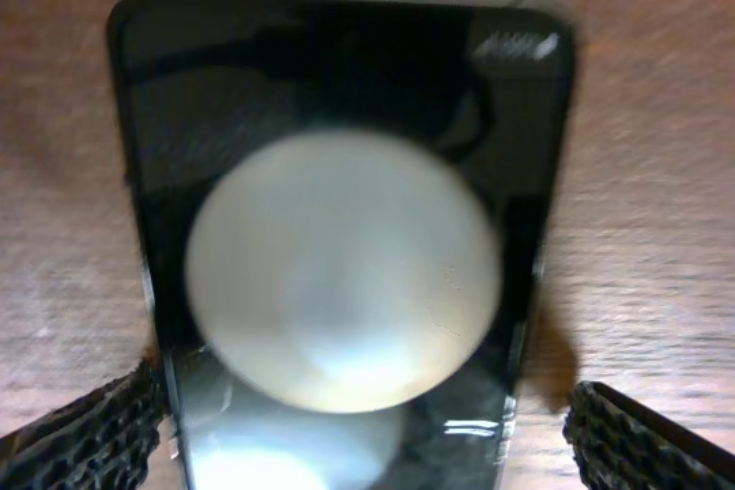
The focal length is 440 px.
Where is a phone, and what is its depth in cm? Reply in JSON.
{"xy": [241, 74], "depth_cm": 7.2}
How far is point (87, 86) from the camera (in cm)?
7.4
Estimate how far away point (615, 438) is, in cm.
8.4
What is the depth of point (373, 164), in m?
0.08
